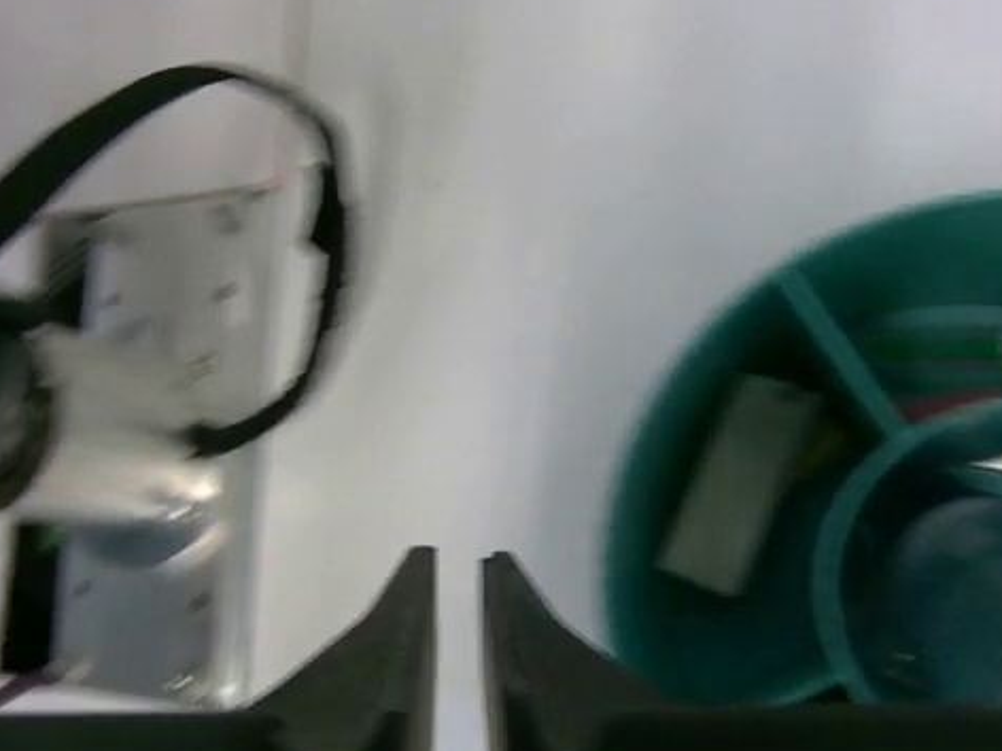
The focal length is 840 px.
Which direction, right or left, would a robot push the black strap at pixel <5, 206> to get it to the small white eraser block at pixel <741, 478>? Right
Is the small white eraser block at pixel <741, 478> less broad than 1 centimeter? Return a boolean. False
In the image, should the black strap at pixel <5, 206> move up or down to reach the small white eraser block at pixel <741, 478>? Down
